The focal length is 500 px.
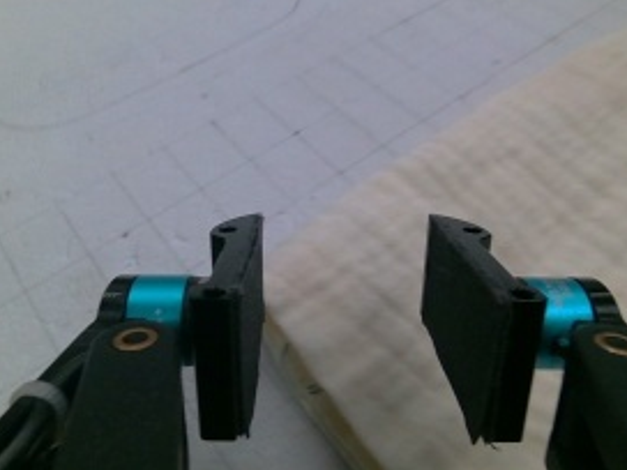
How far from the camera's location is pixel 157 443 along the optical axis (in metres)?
0.051

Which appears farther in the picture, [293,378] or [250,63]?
[250,63]

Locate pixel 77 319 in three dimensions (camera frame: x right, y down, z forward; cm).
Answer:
(-6.5, 2.3, 13.5)

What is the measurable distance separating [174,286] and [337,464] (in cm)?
6.4

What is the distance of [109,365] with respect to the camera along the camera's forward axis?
63 millimetres

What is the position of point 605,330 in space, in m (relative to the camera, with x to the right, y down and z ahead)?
(0.042, 0.014, 0.073)

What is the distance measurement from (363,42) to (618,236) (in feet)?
0.398

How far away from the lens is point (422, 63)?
0.202m

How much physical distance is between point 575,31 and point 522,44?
27 mm

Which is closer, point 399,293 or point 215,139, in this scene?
point 399,293

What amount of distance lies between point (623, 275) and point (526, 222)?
3.0 cm

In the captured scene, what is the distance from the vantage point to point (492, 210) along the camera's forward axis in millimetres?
160

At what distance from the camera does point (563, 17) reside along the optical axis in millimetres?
222

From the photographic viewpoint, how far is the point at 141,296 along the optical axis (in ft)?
0.261

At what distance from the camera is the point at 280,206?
0.159 meters

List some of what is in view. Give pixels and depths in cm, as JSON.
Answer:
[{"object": "white gridded mat", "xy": [40, 130], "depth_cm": 17.6}]

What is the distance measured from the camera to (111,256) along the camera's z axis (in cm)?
14.7

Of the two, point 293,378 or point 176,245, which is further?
point 176,245
